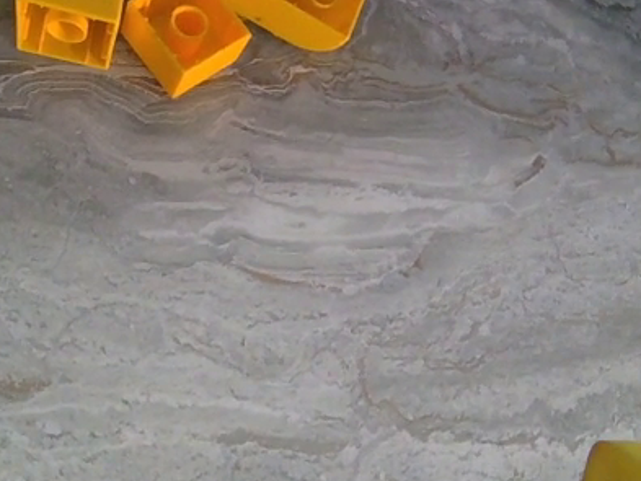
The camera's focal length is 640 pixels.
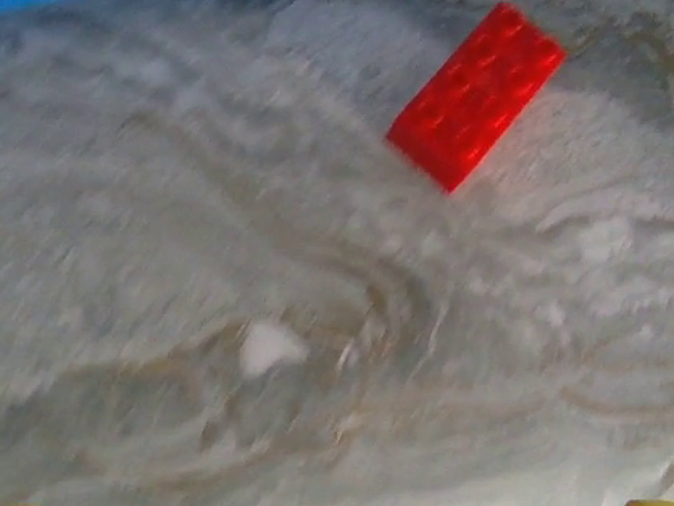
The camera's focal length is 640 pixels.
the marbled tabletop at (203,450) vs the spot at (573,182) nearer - the marbled tabletop at (203,450)
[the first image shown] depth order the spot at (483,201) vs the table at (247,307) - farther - the spot at (483,201)
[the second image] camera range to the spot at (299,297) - 0.217 m
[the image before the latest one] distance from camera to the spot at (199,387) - 0.211 m
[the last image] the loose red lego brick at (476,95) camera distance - 0.224 m
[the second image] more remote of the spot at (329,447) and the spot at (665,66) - the spot at (665,66)
